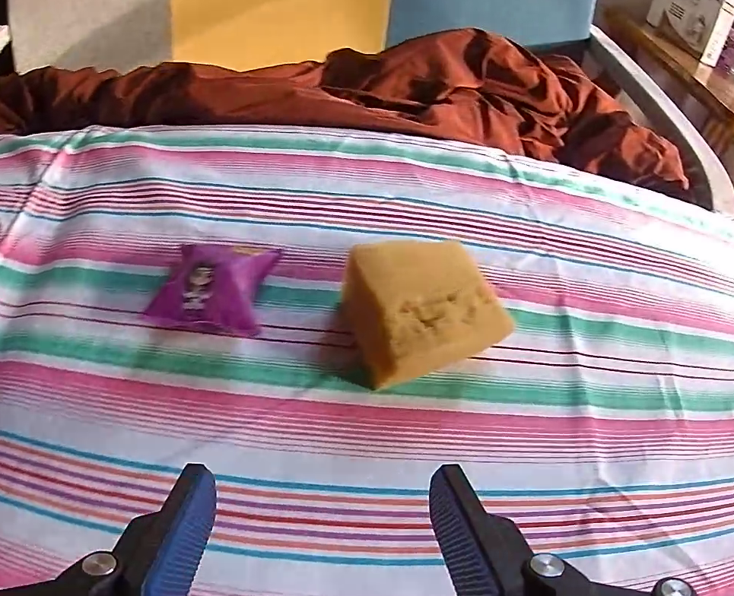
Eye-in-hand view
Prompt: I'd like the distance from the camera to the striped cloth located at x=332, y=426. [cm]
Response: 19.6

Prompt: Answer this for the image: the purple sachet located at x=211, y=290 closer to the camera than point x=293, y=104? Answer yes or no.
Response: Yes

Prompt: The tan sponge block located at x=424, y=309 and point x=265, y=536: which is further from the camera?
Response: tan sponge block located at x=424, y=309

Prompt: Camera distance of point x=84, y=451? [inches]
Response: 6.6

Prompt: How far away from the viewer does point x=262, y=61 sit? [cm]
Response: 73.9

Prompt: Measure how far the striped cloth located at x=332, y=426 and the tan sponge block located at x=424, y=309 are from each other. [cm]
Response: 6.5

